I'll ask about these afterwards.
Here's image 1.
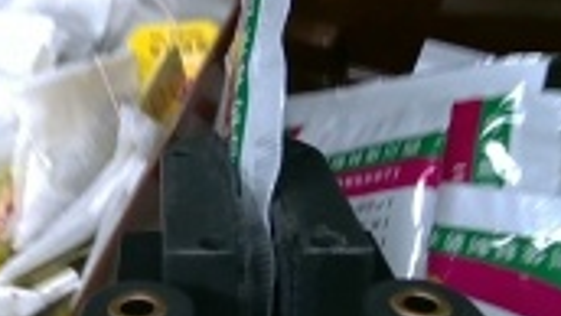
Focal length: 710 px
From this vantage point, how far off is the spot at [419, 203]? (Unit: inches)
6.0 in.

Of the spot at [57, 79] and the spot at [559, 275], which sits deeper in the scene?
The spot at [57, 79].

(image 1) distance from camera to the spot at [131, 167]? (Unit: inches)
About 6.1 in from the camera.

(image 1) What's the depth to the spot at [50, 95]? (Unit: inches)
The camera is 6.6 in from the spot at [50, 95].

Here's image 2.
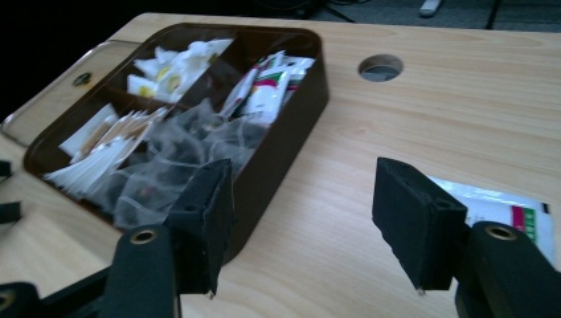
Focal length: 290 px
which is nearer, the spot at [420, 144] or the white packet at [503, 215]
The white packet at [503, 215] is in front.

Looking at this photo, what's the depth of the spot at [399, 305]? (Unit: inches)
7.5 in from the camera.

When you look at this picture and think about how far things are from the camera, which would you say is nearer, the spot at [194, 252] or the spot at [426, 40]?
It's the spot at [194, 252].

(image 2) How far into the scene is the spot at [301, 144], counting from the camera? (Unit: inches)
It's 11.1 in away.

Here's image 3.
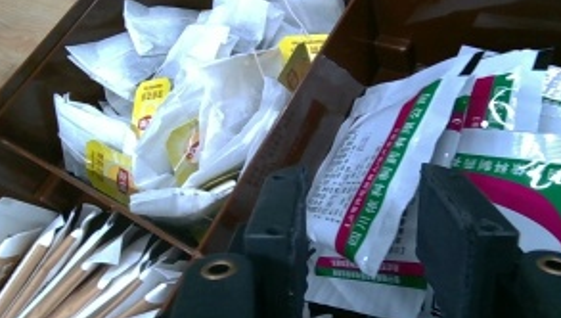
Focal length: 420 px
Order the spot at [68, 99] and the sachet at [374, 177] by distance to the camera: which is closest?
The sachet at [374, 177] is closer to the camera.

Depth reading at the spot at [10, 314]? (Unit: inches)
I'd estimate 6.7 in.

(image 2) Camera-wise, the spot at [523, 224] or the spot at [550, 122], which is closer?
The spot at [523, 224] is the nearer one.

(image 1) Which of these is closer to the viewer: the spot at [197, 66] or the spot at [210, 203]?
The nearer one is the spot at [210, 203].

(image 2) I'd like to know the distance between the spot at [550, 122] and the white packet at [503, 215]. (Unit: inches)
4.1 in or so.

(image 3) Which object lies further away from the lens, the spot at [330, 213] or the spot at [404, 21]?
The spot at [404, 21] is further.

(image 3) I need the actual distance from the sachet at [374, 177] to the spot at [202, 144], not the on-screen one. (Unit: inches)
2.7 in

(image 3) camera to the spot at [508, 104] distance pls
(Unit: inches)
5.0 in from the camera.

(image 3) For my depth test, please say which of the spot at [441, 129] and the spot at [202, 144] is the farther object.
The spot at [202, 144] is deeper.

